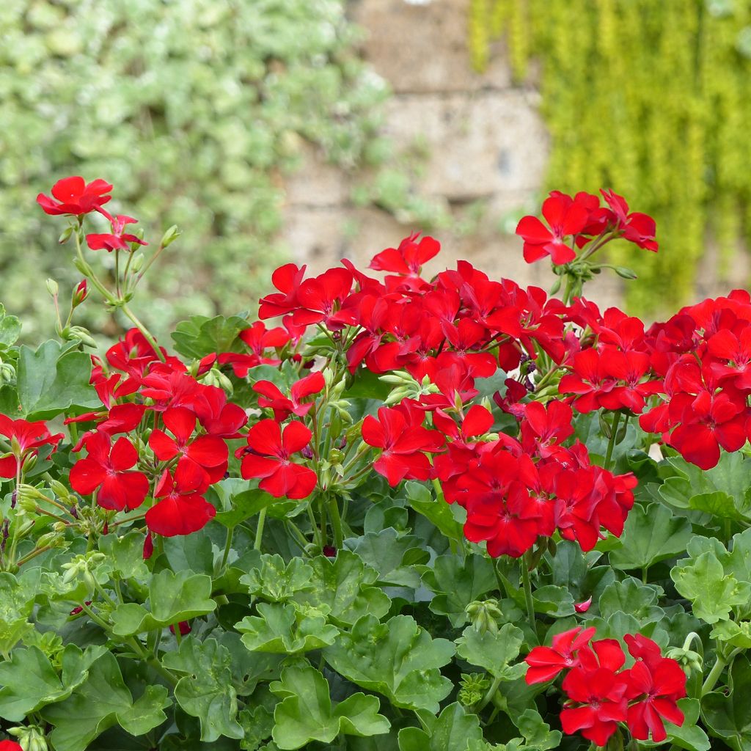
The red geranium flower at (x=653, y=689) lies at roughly 904mm from the camera.
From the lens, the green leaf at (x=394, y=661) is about 987mm away.
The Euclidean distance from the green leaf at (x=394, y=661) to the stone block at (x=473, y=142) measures 3057mm.
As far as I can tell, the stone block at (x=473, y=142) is 3949mm from the camera.
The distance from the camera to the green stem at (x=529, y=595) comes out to 1007mm.
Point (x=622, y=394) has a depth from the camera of 1063mm.
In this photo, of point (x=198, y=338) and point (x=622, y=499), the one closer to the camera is point (x=622, y=499).
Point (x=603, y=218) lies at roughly 1219mm from the camera.
